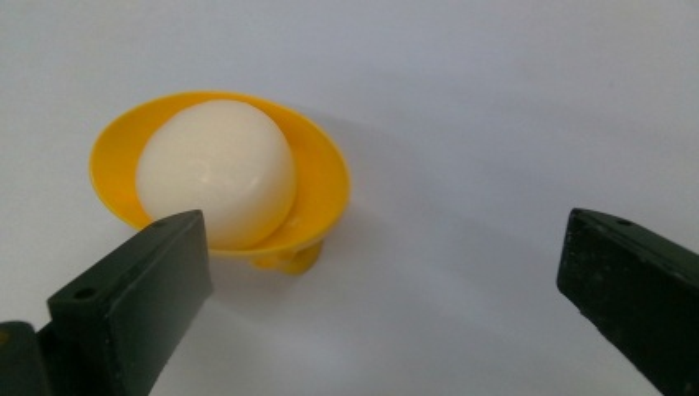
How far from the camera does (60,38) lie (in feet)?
0.994

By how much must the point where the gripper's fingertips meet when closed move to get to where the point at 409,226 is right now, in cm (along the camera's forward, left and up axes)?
(7.5, -2.3, -0.6)

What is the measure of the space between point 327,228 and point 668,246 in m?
0.104

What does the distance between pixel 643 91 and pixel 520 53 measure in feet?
0.233

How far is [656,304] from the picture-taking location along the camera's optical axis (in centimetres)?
6.6

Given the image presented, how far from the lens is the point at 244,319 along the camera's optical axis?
17.9 centimetres

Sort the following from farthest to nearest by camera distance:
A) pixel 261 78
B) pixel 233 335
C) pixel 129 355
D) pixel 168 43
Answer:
pixel 168 43
pixel 261 78
pixel 233 335
pixel 129 355

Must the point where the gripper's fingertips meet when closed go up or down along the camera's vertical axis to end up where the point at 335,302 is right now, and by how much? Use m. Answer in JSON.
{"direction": "down", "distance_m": 0.043}

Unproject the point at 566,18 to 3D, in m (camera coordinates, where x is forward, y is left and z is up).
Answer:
(0.233, -0.144, 0.118)

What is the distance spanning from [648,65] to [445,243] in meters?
0.166

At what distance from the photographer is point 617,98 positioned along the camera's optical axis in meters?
0.202

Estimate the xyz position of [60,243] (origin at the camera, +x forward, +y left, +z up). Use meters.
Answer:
(0.214, 0.174, -0.027)

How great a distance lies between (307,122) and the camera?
6.81 inches

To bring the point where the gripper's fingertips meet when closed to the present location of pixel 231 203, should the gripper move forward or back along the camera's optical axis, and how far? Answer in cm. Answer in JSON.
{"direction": "forward", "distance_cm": 2.4}

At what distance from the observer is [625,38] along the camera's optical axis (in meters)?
0.220

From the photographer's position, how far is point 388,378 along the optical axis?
0.158m

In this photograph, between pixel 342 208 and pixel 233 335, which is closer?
pixel 342 208

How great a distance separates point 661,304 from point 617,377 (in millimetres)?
111

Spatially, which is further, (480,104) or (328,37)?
(328,37)

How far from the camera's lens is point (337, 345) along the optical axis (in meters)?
0.167

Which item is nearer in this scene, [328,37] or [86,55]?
[328,37]

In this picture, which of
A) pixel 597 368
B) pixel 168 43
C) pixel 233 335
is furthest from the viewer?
pixel 168 43

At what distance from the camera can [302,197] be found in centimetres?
16.4

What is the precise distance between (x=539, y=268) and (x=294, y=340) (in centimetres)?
12.2

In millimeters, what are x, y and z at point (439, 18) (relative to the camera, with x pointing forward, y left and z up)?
(249, -64, 126)

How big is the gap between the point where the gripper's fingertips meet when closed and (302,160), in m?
0.071

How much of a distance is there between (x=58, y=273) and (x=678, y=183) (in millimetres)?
338
